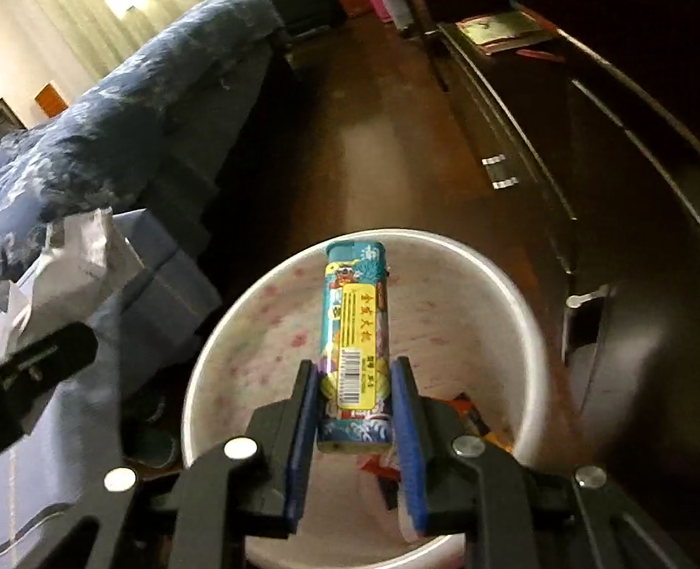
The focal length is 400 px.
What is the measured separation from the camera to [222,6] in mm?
1128

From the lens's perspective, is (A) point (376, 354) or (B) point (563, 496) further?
(A) point (376, 354)

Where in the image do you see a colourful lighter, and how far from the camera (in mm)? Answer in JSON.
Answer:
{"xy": [355, 338], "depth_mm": 128}

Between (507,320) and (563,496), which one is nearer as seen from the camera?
(563,496)

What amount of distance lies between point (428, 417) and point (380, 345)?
0.126 feet

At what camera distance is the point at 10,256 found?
45.8 cm

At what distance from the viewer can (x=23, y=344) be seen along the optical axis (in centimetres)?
11.3

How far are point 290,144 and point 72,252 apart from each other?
1.347 meters

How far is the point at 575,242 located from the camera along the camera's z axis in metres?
0.294

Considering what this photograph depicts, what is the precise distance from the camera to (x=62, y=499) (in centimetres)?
13.8

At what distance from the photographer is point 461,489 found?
0.070 metres

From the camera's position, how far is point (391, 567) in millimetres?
143

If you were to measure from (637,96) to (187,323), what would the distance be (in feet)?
1.919

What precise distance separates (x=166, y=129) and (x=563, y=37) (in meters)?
0.890

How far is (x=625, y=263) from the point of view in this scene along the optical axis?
19.1cm

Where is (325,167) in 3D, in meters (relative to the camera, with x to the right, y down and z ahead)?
(-0.075, -0.356, 1.196)

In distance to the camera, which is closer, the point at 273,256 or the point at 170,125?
the point at 170,125

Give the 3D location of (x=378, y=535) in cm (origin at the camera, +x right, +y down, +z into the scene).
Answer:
(2.6, 24.2, 33.4)
